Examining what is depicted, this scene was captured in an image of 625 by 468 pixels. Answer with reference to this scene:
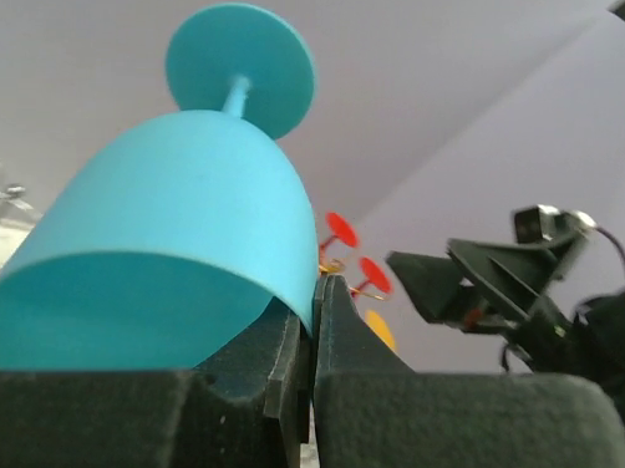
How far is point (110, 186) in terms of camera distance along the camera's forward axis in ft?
0.382

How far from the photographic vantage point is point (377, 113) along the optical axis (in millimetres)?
905

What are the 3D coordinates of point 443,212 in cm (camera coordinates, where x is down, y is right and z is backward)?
(-4.6, 27.9, -102.0)

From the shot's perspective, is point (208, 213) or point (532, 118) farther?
point (532, 118)

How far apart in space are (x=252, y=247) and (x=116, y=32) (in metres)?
0.622

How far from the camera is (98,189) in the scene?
0.381 ft

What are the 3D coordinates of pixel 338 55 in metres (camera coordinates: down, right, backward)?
(-0.285, 0.041, -0.770)

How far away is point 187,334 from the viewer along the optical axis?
15.9 cm

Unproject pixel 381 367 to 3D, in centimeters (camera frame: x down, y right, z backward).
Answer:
(2.1, 1.1, -7.8)

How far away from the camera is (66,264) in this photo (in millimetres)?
144

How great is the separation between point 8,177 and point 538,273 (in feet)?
2.418

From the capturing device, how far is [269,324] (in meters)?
0.101

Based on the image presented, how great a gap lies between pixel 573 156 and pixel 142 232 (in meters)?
0.939

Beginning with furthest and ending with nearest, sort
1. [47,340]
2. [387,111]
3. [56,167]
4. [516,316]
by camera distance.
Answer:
1. [387,111]
2. [56,167]
3. [516,316]
4. [47,340]

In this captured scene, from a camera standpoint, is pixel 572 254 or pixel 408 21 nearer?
pixel 572 254

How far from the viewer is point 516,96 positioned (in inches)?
38.08

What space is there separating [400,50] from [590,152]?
0.395 metres

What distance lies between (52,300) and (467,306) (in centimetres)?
36.9

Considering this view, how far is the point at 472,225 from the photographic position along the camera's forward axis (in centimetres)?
97.2

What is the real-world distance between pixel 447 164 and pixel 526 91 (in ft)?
0.701

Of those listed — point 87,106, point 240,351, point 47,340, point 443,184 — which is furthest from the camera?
point 443,184

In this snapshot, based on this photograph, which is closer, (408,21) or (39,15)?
(39,15)

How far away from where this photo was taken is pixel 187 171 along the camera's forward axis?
0.121 m
